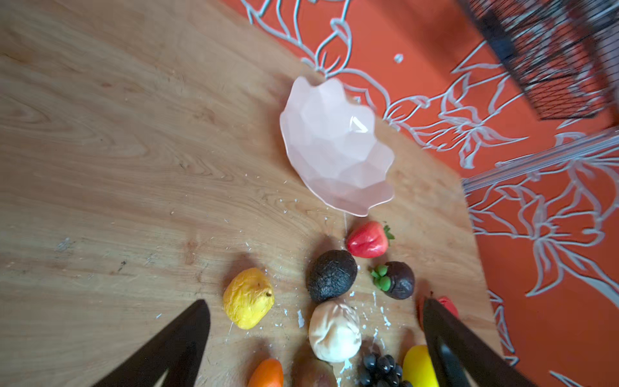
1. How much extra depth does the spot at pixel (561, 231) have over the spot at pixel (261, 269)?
30.5 cm, approximately.
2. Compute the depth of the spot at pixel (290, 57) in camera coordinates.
I'd say 48.2 cm.
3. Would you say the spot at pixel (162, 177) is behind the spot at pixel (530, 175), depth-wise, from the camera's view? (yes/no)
No
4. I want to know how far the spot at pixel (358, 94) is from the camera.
57.0 cm.
